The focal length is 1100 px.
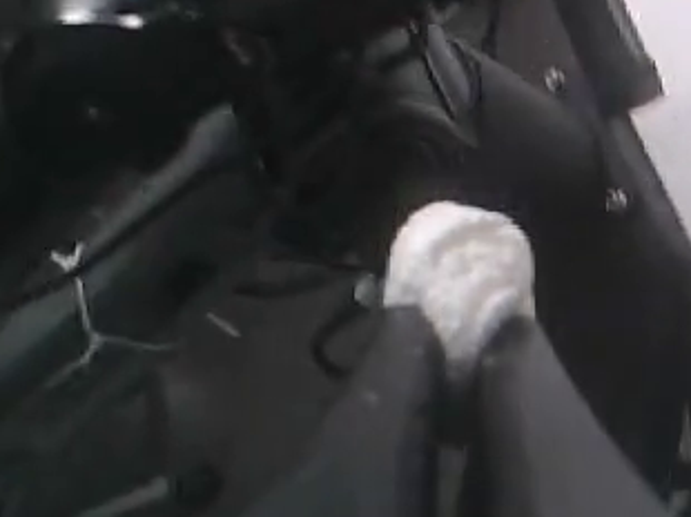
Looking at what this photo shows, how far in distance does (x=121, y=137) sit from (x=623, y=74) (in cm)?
14.9

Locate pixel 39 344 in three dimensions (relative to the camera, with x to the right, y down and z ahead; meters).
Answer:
(-0.113, 0.030, 0.435)

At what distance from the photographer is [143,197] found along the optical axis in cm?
37.2

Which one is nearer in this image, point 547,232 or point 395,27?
point 395,27

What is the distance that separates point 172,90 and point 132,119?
0.02 metres

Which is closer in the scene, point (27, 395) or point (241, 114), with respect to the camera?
point (241, 114)

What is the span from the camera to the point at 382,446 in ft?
0.30

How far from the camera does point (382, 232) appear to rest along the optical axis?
0.36 m

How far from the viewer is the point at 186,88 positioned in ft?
1.04

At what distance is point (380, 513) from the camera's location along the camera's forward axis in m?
0.08

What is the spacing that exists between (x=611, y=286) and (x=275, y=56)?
0.18 metres

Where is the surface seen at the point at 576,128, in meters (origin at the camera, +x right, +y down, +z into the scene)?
(0.089, -0.050, 0.417)

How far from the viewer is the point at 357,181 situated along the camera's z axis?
0.35 meters

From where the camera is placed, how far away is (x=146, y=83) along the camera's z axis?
1.037 feet

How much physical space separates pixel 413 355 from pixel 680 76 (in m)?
0.39

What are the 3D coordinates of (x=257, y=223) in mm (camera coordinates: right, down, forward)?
(-29, -12, 373)

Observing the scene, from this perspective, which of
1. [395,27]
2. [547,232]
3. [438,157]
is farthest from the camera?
[547,232]

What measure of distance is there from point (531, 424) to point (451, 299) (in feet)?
0.08

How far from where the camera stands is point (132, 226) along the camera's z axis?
38.1cm

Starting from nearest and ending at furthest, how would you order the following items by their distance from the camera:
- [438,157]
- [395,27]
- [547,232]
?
[395,27], [438,157], [547,232]

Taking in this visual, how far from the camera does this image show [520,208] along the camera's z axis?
39.3 centimetres

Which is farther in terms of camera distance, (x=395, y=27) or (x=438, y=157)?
(x=438, y=157)
